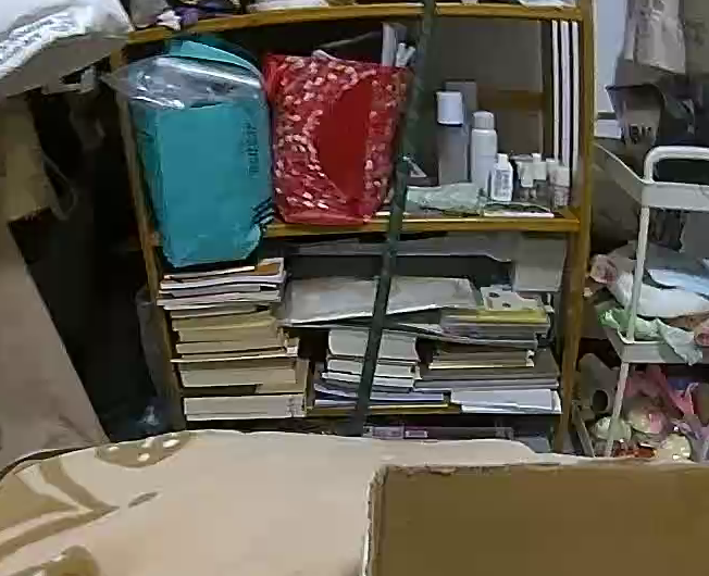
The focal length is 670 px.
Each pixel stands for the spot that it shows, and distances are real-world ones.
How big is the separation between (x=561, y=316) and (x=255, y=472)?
30.12 inches

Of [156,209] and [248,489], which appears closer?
[248,489]

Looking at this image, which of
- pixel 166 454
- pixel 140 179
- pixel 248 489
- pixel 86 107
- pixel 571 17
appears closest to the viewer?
pixel 248 489

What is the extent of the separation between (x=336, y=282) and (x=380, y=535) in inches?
31.85

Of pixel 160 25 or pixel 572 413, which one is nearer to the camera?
pixel 160 25

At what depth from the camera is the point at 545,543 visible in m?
0.287

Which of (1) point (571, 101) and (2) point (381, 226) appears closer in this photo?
(2) point (381, 226)

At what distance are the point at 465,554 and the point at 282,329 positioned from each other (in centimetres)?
79.3

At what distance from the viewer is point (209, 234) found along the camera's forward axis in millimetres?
964

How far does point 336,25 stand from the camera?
927 millimetres

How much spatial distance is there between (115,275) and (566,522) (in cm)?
95.6

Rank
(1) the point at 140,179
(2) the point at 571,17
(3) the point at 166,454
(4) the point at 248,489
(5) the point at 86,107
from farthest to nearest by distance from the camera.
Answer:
(5) the point at 86,107 > (1) the point at 140,179 > (2) the point at 571,17 > (3) the point at 166,454 > (4) the point at 248,489

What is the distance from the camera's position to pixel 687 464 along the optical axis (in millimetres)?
273

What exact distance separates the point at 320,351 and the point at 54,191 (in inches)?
20.28

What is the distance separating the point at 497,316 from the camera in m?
1.071

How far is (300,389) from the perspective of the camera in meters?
1.091

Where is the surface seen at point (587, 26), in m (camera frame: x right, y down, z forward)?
(0.334, -0.381, 0.868)

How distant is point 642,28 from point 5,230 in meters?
1.086

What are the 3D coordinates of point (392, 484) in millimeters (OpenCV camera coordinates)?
(17, 83, 277)

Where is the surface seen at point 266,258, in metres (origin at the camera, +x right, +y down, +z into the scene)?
(-0.135, -0.048, 1.040)

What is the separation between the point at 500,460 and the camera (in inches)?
18.69

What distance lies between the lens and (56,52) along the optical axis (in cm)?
64.0

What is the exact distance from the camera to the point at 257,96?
907 millimetres
